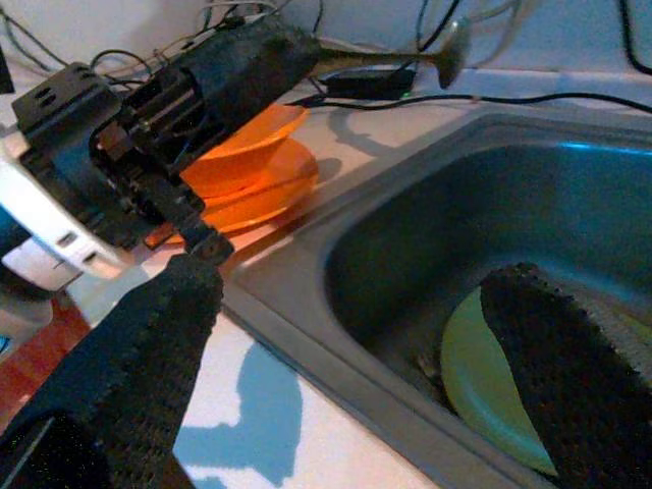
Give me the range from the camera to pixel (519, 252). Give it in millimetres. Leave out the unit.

466

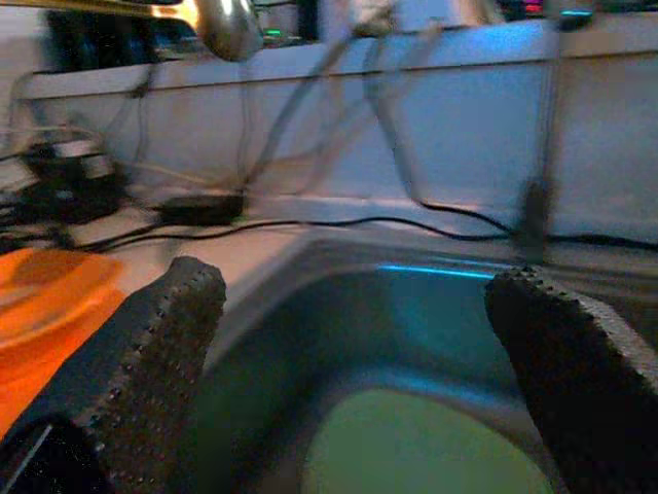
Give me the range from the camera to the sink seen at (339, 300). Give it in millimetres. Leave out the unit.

460

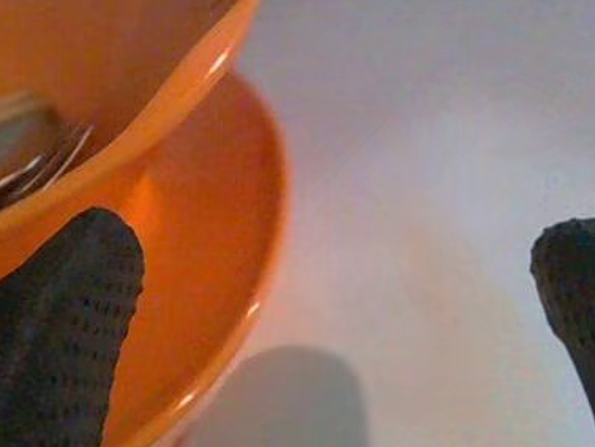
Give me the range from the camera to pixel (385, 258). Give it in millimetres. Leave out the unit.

168

